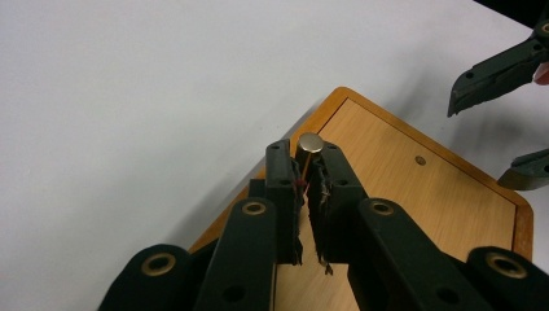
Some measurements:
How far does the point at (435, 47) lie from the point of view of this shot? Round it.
25 cm
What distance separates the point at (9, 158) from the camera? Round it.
12 cm
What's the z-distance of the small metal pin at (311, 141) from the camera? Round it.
8 cm
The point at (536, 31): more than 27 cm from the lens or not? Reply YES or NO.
NO
